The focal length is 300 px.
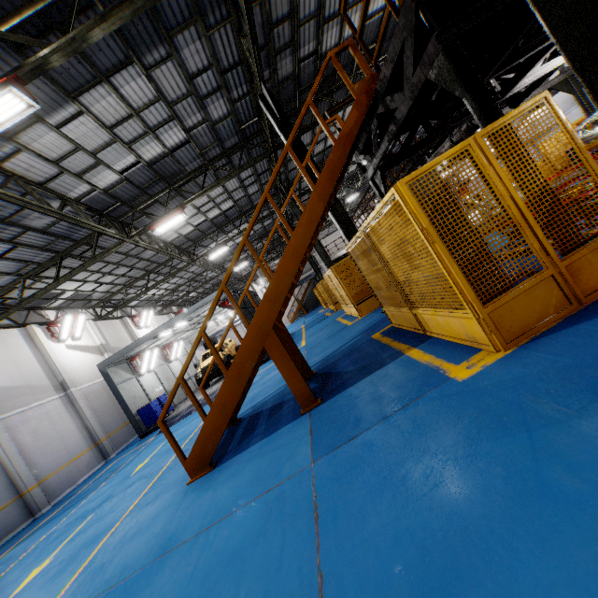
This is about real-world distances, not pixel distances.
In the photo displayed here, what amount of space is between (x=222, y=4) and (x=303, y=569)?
1109 centimetres

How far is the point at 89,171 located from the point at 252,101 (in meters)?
6.33

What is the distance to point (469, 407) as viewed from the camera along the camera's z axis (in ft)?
9.15

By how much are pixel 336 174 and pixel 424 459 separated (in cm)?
452

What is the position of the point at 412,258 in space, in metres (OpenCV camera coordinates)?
(1.67, -0.60, 4.40)

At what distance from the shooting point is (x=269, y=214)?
20797 mm

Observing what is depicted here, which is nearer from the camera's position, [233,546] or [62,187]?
[233,546]

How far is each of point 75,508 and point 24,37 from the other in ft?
38.1

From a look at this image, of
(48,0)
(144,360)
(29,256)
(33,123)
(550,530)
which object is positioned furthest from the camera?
(144,360)

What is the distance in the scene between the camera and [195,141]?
11.6 meters

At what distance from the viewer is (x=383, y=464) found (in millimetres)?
2736

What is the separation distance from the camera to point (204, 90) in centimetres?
968

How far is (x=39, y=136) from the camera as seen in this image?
26.5 ft

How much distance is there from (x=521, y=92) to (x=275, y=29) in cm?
779

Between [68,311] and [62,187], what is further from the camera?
[68,311]

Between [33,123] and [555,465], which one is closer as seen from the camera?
[555,465]

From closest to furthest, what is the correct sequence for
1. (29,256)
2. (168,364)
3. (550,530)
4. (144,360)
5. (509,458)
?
(550,530) < (509,458) < (29,256) < (144,360) < (168,364)

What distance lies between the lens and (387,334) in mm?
6879

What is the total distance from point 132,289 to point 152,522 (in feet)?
68.6

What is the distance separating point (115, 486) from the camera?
8.51 metres

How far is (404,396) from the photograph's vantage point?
12.2ft

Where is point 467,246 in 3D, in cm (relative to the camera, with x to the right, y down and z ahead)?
(191, -60, 338)

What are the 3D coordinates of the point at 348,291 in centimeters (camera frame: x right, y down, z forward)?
(192, -27, 1148)
